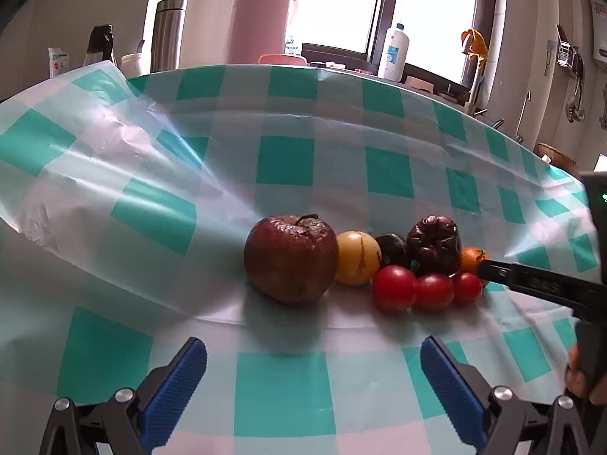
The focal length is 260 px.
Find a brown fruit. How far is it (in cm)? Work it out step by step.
Location: (290, 252)
Endpoints: (244, 260), (338, 258)
Span in pixels = √((338 − 244)² + (260 − 258)²) = 94 px
Actual span ≈ 6.3 cm
Distance from the camera = focal length × actual span ÷ span in pixels = 260 × 6.3 ÷ 94 = 17.4 cm
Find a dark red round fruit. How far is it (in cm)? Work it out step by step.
Location: (394, 285)
Endpoints: (394, 265), (394, 312)
Span in pixels = 312 − 265 = 47 px
Actual span ≈ 3.6 cm
Distance from the camera = focal length × actual span ÷ span in pixels = 260 × 3.6 ÷ 47 = 19.9 cm
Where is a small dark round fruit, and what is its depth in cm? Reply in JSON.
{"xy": [467, 285], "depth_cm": 20.4}
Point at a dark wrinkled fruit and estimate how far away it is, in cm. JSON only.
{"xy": [434, 241], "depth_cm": 20.5}
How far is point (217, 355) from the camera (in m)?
0.15
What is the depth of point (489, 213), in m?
0.30
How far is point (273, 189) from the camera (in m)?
0.24
